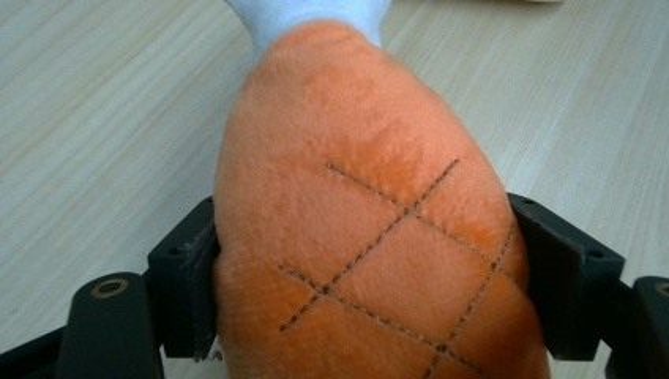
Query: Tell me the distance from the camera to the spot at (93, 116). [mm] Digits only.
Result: 142
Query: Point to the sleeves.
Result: not found
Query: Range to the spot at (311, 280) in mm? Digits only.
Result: 64
